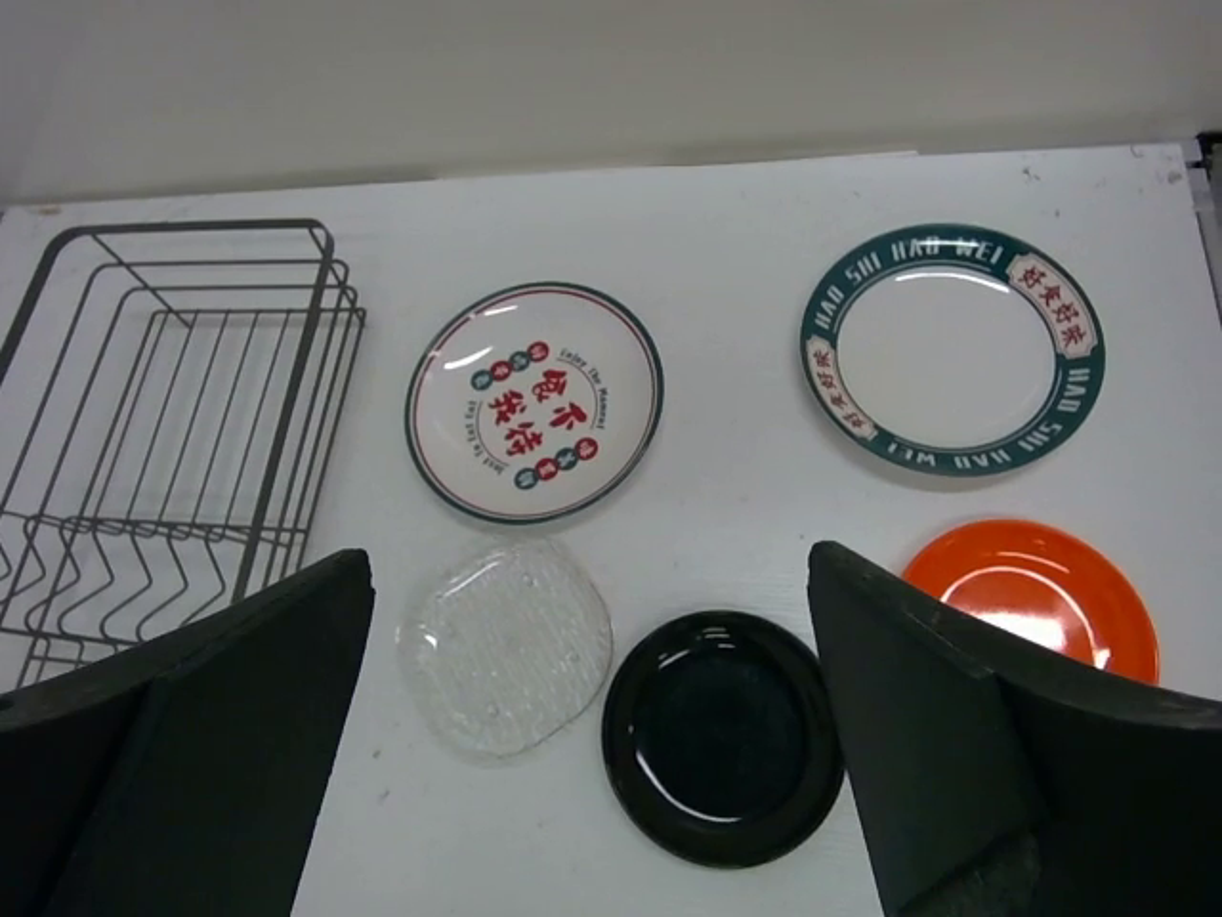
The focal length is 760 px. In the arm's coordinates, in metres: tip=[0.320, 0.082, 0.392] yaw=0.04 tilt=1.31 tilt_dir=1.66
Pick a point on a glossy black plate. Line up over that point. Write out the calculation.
Glossy black plate: at (718, 734)
Where the gripper would land: (709, 729)
Offset right in the image ≈ 0.006 m
Offset up in the image ≈ -0.002 m
Image right, in the arm's axes = (cos(yaw), sin(yaw)) = (cos(0.04), sin(0.04)) = (0.999, 0.040)
Image up, in the arm's axes = (-sin(yaw), cos(yaw)) = (-0.040, 0.999)
Move = offset right · image right + offset up · image up = 0.006 · (0.999, 0.040) + (-0.002) · (-0.040, 0.999) = (0.006, -0.002) m
New position = tip + move = (0.320, 0.082) + (0.006, -0.002) = (0.326, 0.080) m
Distance to move = √(0.006² + (-0.002)²) = 0.006 m
Already lined up (within 0.02 m)? 0.006 < 0.02, so yes
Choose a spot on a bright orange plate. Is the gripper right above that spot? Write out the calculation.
Bright orange plate: at (1024, 577)
Where the gripper would land: (709, 729)
Offset right in the image ≈ 0.204 m
Offset up in the image ≈ 0.086 m
Image right, in the arm's axes = (cos(yaw), sin(yaw)) = (cos(0.04), sin(0.04)) = (0.999, 0.040)
Image up, in the arm's axes = (-sin(yaw), cos(yaw)) = (-0.040, 0.999)
Move = offset right · image right + offset up · image up = 0.204 · (0.999, 0.040) + 0.086 · (-0.040, 0.999) = (0.200, 0.094) m
New position = tip + move = (0.320, 0.082) + (0.200, 0.094) = (0.520, 0.176) m
Distance to move = √(0.200² + 0.094²) = 0.221 m
Lined up (within 0.02 m)? 0.221 ≥ 0.02, so no
